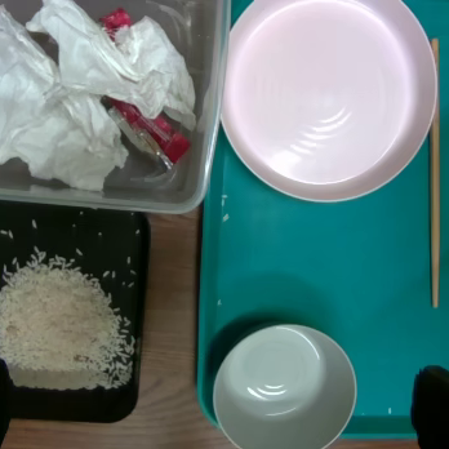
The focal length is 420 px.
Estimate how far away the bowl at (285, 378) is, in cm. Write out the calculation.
Physical size ≈ 12.4 cm
Edge pixels: (213, 393), (355, 393)
Size in pixels = 355 - 213 = 142 px
Depth = focal length * physical size / size in pixels = 420 * 12.4 / 142 = 36.7 cm
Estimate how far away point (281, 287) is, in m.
0.39
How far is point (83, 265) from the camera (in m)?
0.37
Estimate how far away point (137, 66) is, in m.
0.32
